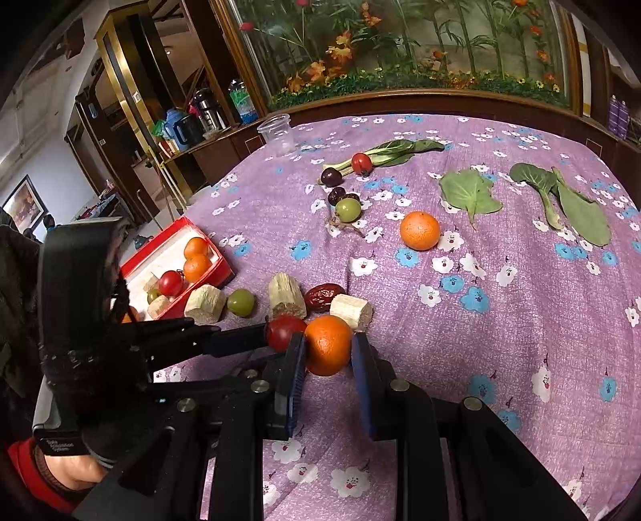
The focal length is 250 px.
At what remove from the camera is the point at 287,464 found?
0.123 metres

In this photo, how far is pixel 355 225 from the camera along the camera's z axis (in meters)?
0.258

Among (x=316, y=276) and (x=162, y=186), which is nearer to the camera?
(x=316, y=276)

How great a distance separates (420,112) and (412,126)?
2.389 ft

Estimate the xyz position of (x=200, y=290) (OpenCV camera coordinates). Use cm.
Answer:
(-11.9, 1.4, 21.2)

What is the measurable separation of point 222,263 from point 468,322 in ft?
0.763

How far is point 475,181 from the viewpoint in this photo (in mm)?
241

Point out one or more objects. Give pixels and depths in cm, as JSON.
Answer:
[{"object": "tomato", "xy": [284, 331], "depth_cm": 16.0}]

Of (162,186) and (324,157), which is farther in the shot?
(162,186)

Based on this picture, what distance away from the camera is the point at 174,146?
4.734 ft

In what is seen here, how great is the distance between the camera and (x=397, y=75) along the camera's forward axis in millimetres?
890

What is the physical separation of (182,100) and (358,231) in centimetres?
227.5

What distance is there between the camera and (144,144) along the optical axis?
1523mm

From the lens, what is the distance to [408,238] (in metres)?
0.204

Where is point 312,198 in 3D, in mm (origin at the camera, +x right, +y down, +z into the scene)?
(-19, -100, 309)

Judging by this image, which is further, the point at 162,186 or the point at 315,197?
the point at 162,186

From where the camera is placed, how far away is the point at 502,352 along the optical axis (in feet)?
0.441

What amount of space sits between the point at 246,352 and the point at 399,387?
0.148 metres
